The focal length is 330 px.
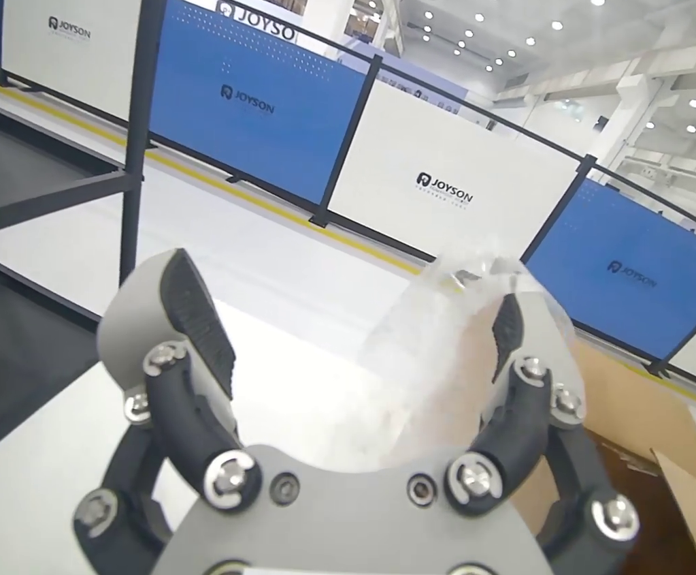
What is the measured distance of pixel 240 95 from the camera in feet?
6.92

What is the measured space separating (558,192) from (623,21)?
420.4 centimetres

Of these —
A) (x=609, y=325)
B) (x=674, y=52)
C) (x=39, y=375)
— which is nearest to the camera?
(x=39, y=375)

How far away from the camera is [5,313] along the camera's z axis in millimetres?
598

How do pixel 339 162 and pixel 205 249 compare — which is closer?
pixel 205 249

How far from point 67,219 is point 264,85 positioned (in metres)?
1.42

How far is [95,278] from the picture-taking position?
1211mm

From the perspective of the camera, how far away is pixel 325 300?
1706 mm

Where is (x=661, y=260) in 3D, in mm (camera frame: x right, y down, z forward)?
(2235, -182, 2163)

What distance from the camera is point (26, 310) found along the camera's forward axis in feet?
2.04

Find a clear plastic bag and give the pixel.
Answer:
(448, 351)

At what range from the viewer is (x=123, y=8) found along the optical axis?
191.7 cm

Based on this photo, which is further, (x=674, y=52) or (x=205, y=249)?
(x=674, y=52)

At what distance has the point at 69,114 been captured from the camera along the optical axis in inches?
89.00

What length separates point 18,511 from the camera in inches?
9.38

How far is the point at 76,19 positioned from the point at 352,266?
2.57m

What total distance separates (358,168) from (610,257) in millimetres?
1897

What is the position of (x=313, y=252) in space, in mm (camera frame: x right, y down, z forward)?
(-212, -225, 2063)
